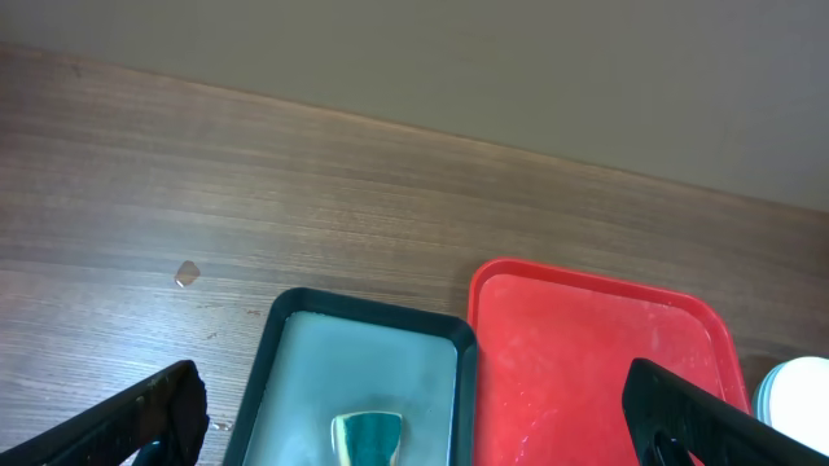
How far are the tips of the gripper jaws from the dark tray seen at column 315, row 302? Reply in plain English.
Measured from the fingertips, the dark tray seen at column 315, row 302 is 0.319 meters away.
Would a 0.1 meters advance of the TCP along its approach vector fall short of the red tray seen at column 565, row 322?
Yes
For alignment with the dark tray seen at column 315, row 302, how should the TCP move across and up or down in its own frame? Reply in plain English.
The alignment correction needed for the dark tray seen at column 315, row 302 in gripper coordinates is 0.094 meters left and 0.161 meters down.
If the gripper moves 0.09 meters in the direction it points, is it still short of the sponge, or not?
Yes
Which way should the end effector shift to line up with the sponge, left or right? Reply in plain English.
The side of the gripper that the sponge is on is the left.
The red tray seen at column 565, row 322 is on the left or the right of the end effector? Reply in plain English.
With the gripper as reference, the red tray seen at column 565, row 322 sits to the right.
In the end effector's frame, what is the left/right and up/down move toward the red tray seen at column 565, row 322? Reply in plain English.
To line the gripper up with the red tray seen at column 565, row 322 in its own frame, it should move 0.160 meters right and 0.210 meters down.
